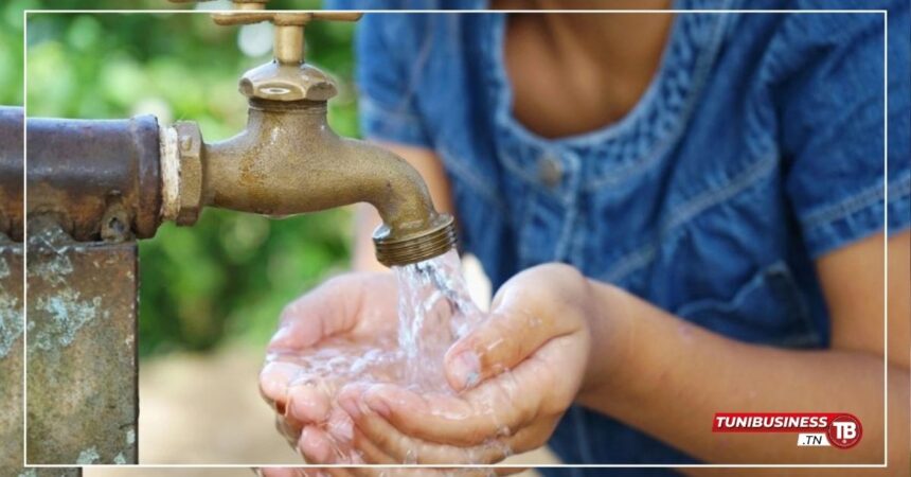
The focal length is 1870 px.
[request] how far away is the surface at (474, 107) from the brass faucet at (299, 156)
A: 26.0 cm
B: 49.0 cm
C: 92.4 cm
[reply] A
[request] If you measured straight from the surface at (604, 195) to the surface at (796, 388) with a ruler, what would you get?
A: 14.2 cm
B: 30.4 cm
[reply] A
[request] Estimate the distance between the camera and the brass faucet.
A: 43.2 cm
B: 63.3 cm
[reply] B
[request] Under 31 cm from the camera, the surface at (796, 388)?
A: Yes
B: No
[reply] B
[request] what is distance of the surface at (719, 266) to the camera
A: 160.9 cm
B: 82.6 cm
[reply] B
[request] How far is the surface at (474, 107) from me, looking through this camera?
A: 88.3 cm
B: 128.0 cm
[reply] A
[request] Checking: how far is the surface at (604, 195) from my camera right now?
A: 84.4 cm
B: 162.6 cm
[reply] A
